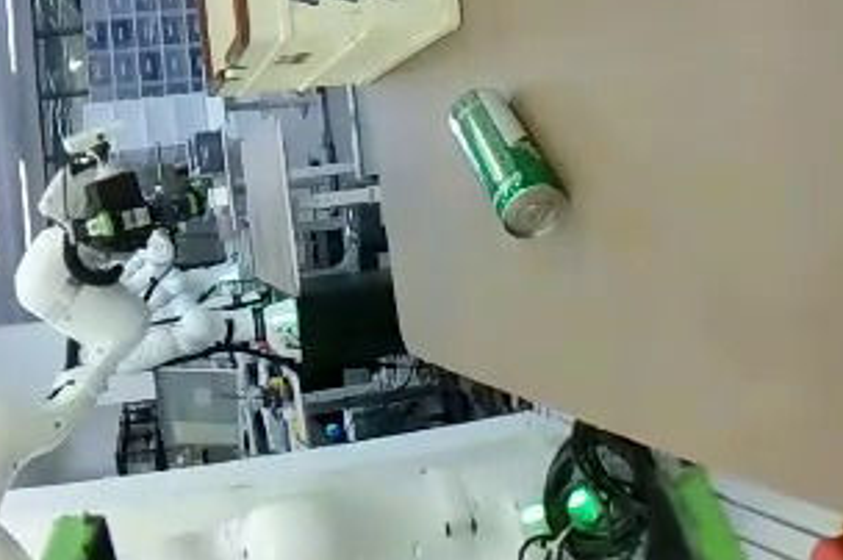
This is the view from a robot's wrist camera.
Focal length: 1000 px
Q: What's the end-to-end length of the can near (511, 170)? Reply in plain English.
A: Roughly 130 mm at its longest.
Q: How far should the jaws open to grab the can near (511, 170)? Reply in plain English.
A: Looks like 53 mm.
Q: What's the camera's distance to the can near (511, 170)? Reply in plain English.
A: Approximately 729 mm.
